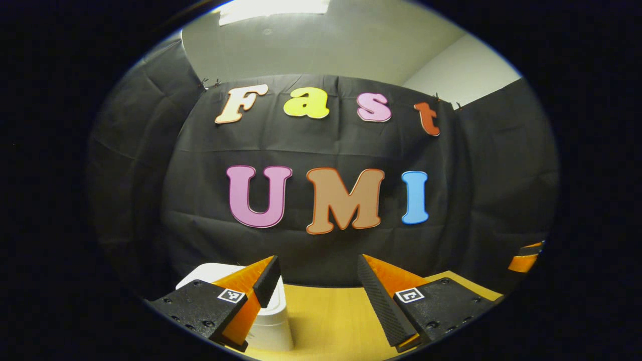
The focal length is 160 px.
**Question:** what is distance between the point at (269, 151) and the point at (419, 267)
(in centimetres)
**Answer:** 100

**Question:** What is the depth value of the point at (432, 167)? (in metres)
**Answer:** 0.65

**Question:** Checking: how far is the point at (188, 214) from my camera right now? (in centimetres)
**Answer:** 58

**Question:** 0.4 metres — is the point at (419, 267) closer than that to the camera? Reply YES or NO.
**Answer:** NO

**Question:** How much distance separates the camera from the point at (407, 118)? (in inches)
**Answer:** 27

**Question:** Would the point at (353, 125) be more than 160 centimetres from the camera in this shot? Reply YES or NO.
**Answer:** NO

